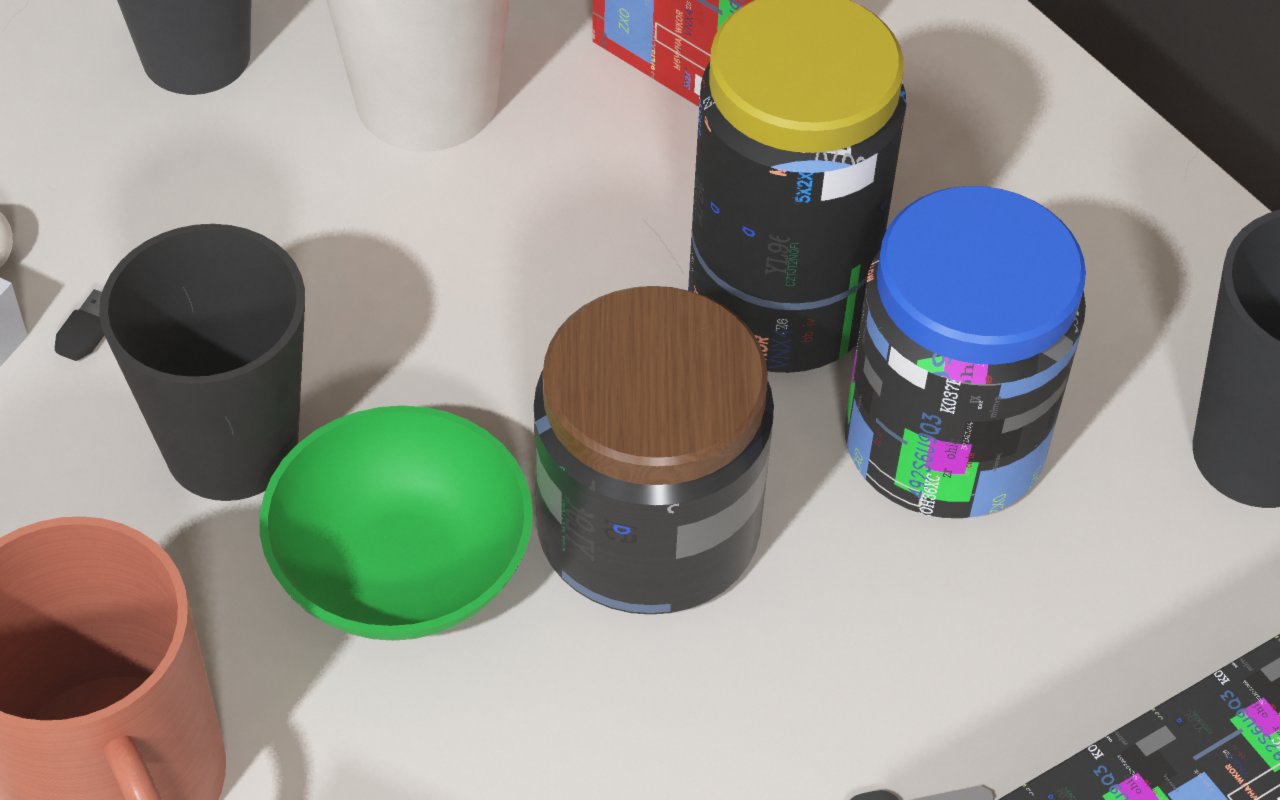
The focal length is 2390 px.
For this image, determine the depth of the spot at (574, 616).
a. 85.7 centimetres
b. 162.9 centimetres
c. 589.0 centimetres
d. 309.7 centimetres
a. 85.7 centimetres
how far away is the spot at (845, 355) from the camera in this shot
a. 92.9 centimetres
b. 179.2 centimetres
a. 92.9 centimetres
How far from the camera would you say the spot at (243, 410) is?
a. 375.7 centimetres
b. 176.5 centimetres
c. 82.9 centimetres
c. 82.9 centimetres
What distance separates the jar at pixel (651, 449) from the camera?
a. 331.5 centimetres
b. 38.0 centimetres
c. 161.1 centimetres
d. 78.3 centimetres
d. 78.3 centimetres
